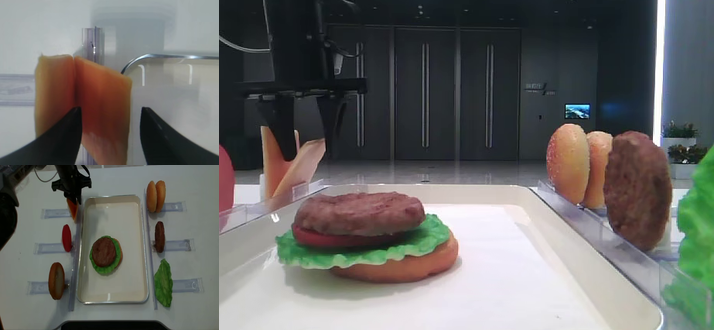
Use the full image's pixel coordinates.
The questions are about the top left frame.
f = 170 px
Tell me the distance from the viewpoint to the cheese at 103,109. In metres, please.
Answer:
It's about 0.118 m away.
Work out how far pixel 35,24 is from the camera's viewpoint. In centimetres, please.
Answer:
That's 16.9 cm.
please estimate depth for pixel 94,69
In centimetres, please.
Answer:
Depth: 12.1 cm.
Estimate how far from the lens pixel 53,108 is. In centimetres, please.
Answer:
Approximately 9.6 cm.
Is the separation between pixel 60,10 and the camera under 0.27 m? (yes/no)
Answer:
Yes.
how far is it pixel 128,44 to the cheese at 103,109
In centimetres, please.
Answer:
It's about 8.4 cm.
